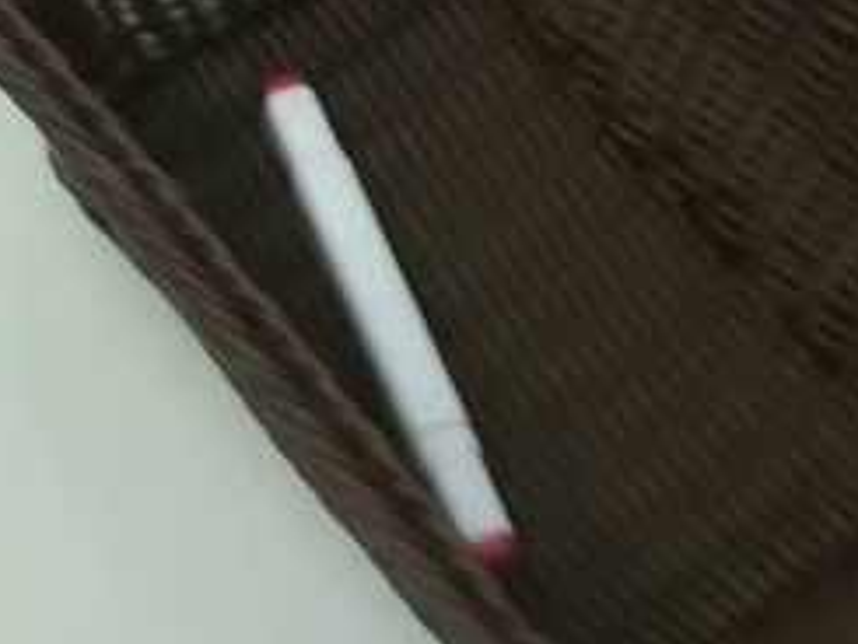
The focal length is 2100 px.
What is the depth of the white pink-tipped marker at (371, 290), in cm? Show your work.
Actual size ≈ 14.7 cm
Opposite edges: (274, 78), (497, 562)
Apparent size = √((497 - 274)² + (562 - 78)²) = 533 px
Distance from the camera = focal length × actual size / apparent size = 2100 × 14.7 / 533 = 57.9 cm
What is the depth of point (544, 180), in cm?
58.6
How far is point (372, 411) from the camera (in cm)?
55.1
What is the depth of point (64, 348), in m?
0.554
